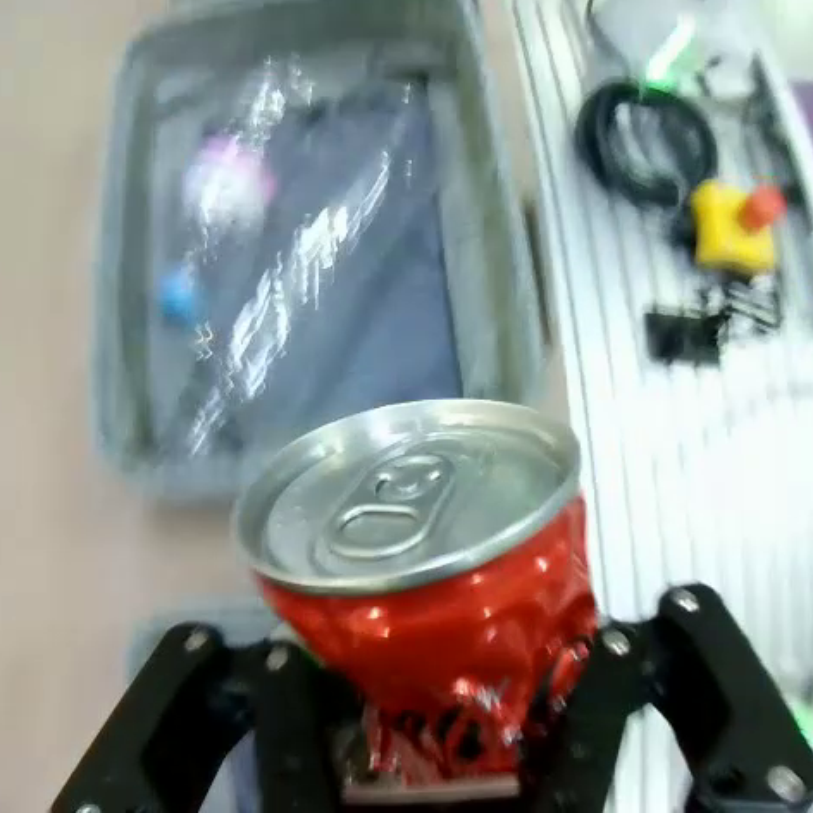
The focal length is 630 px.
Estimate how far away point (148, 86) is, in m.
0.356
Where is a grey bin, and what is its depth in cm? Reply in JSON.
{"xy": [197, 54], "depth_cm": 36.5}
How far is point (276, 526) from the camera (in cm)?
12.0
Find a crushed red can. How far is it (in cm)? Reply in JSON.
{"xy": [410, 533], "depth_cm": 10.8}
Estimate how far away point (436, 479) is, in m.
0.123
